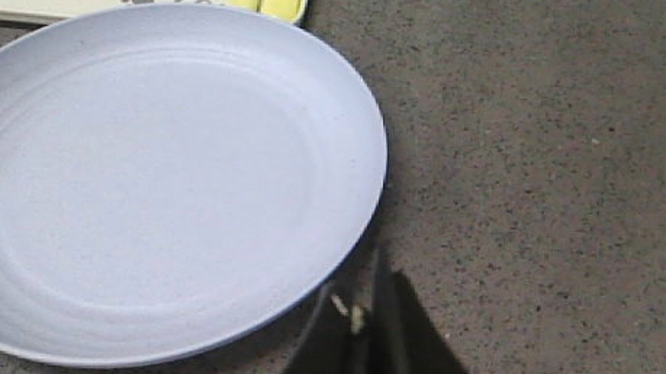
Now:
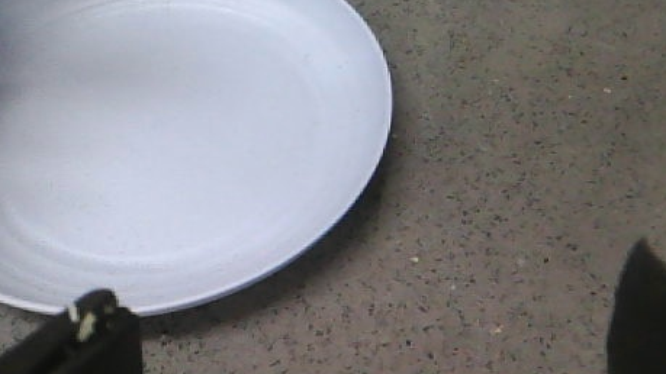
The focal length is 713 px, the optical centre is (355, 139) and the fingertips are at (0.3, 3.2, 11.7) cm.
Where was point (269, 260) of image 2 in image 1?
[267, 308]
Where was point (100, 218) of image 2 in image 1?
[101, 268]
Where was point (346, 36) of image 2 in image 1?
[342, 90]
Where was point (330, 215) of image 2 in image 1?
[326, 264]
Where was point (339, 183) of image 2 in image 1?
[336, 233]
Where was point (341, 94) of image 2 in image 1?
[337, 146]
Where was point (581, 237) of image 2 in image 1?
[572, 285]
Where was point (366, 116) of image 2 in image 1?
[361, 167]
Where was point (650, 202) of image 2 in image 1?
[639, 250]
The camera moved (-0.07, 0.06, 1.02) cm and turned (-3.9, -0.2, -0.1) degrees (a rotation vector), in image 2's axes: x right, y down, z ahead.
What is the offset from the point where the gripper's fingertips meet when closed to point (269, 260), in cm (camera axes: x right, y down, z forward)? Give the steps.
Same point in image 1: (267, 308)
Lens distortion: small
Corrected for the turn = (267, 308) rotated by (3.9, 0.2, 0.1) degrees = (270, 257)
Parallax in y = 257 - 260 = -3 px, too small to triangulate
Depth ≈ 28.5 cm
Right of the camera = (x - centre x) × depth / focal length = (269 - 355) × 28.5 / 713 = -3.4 cm
Down from the camera = (y - centre y) × depth / focal length = (260 - 139) × 28.5 / 713 = 4.8 cm
From the fingertips = (right, down, depth) - fingertips = (-3.4, 4.8, 28.5) - (0.3, 3.2, 11.7) = (-3.7, 1.6, 16.8) cm
Is that point where the fingertips would close? no
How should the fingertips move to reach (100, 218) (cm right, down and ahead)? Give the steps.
Same point in image 1: (101, 268)
Lens distortion: small
Corrected for the turn = (101, 268) rotated by (3.9, 0.2, 0.1) degrees = (106, 218)
Parallax in x = 106 - 100 = 6 px, too small to triangulate
Depth ≈ 32.0 cm
Right of the camera ≈ -11.3 cm
Down from the camera ≈ 3.5 cm
From the fingertips = (right, down, depth) - fingertips = (-11.3, 3.5, 32.0) - (0.3, 3.2, 11.7) = (-11.6, 0.3, 20.3) cm
Is that point where the fingertips would close? no
